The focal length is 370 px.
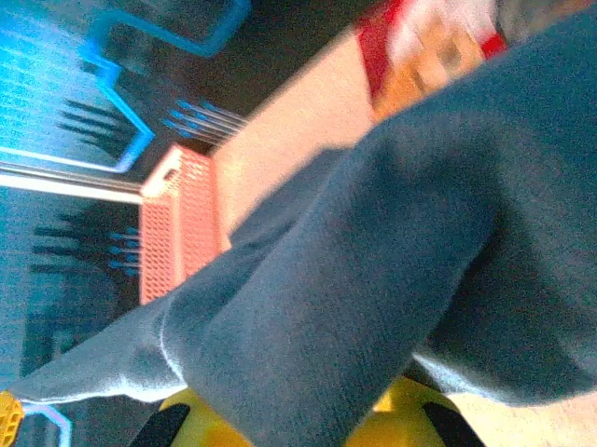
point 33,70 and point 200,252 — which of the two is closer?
point 33,70

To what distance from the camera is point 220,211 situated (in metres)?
0.77

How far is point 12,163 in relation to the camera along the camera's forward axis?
805 mm

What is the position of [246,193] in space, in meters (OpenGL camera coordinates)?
(-0.101, 0.065, -0.694)

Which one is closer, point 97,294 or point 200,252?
point 200,252

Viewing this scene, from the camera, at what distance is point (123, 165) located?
0.86 m

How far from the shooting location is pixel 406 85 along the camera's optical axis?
0.32 m

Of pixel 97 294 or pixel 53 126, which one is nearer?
pixel 53 126

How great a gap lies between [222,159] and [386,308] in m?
0.76

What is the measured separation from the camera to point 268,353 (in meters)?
0.07

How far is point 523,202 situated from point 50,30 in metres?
0.61

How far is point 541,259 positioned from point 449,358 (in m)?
0.03

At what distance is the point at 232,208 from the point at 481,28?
0.55 meters

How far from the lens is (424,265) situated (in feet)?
0.23

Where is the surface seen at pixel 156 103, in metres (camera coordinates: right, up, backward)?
(-0.255, 0.220, -0.644)

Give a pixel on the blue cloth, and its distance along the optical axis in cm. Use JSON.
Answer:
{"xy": [354, 279], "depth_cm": 6.8}

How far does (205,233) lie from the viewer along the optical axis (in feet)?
2.43

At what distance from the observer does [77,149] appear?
77.5 centimetres
